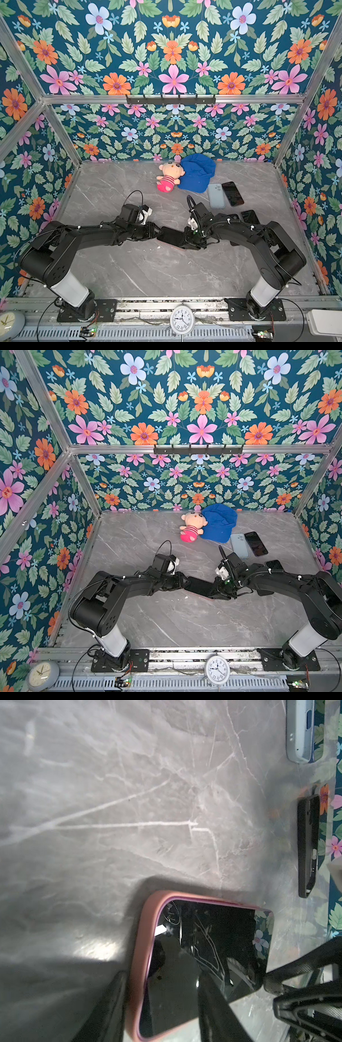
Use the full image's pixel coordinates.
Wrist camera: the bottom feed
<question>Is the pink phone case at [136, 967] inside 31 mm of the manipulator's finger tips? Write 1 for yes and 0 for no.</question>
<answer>1</answer>
